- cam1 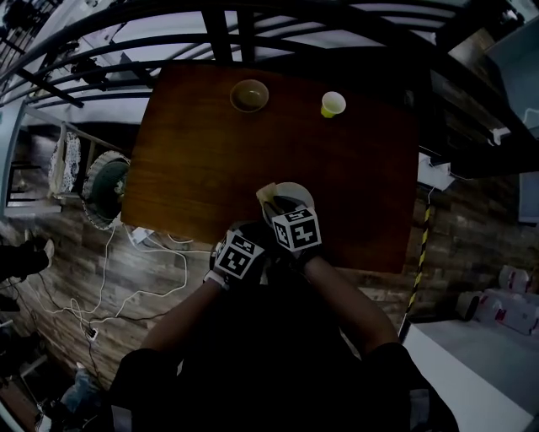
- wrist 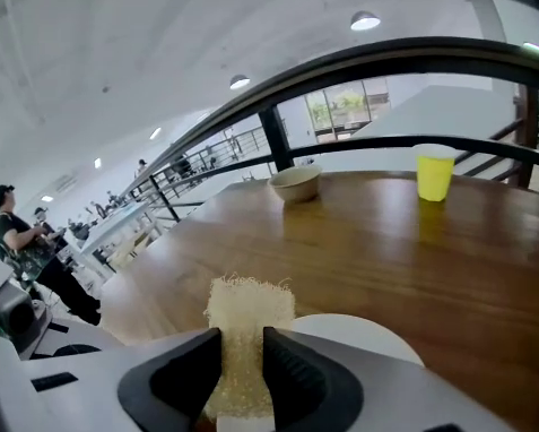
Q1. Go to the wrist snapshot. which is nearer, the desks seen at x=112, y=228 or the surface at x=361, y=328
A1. The surface at x=361, y=328.

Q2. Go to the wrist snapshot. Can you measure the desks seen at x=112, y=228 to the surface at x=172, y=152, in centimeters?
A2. 102.8 cm.

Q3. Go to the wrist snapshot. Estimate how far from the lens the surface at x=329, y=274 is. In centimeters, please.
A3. 18.9 cm.

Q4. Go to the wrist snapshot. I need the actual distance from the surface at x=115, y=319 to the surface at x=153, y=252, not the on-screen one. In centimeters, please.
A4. 22.1 cm.

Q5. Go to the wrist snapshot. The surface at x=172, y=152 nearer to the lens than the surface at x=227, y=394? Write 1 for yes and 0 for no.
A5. 0

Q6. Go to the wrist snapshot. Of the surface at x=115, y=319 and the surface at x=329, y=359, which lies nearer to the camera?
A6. The surface at x=329, y=359.

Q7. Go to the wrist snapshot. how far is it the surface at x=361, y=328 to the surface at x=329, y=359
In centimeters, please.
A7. 8.5 cm.

